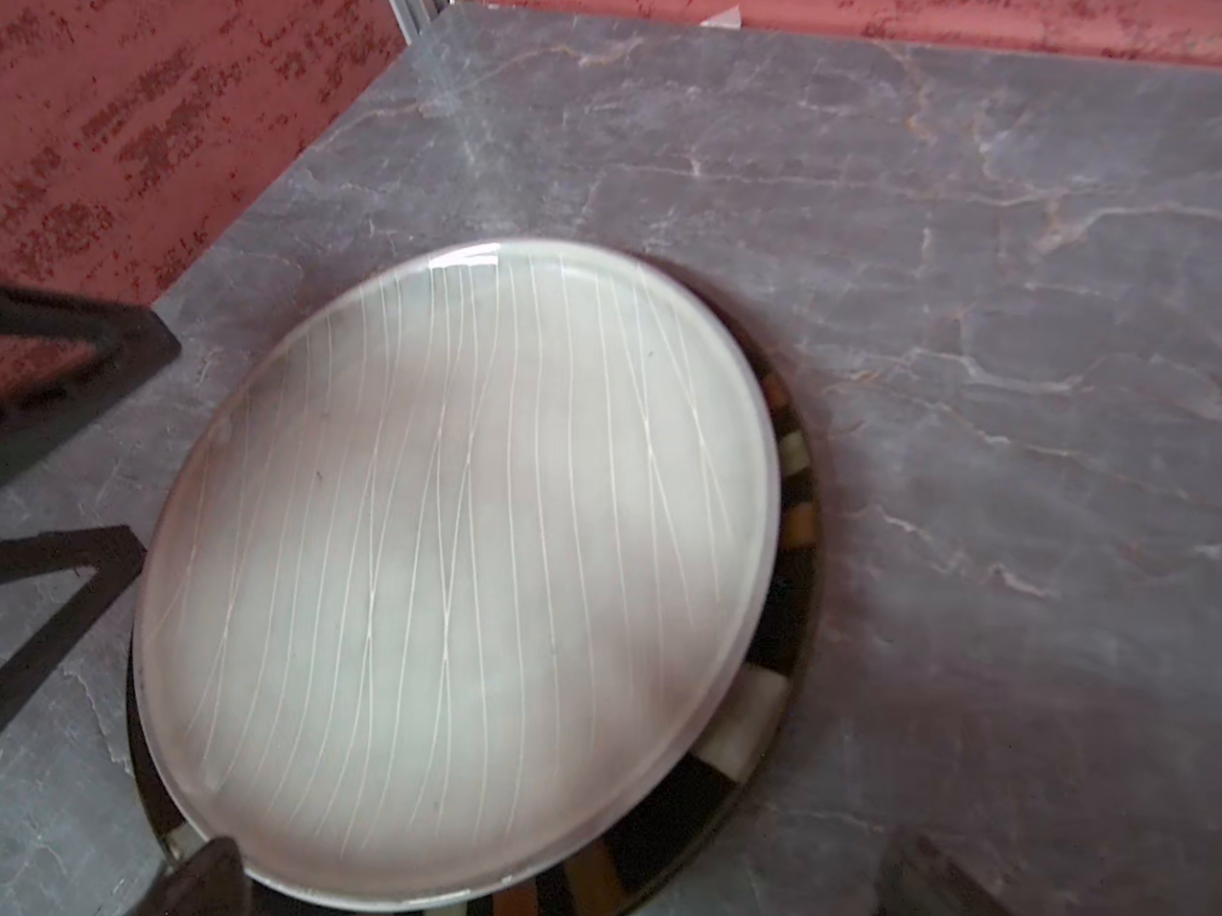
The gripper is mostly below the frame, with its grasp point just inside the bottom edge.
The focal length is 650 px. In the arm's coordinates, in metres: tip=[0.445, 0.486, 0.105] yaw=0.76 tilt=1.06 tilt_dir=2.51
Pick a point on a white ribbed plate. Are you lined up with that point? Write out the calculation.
White ribbed plate: at (463, 546)
Spot straight below the gripper: (630, 908)
Gap right in the image ≈ -0.048 m
Gap up in the image ≈ 0.094 m
Image right, in the arm's axes = (cos(yaw), sin(yaw)) = (cos(0.76), sin(0.76)) = (0.725, 0.689)
Image up, in the arm's axes = (-sin(yaw), cos(yaw)) = (-0.689, 0.725)
Move = gap right × image right + gap up × image up = -0.048 × (0.725, 0.689) + 0.094 × (-0.689, 0.725) = (-0.100, 0.035) m
New position = tip + move = (0.445, 0.486) + (-0.100, 0.035) = (0.345, 0.521) m
Distance to move = √((-0.100)² + 0.035²) = 0.106 m
Lined up (within 0.02 m)? 0.106 ≥ 0.02, so no
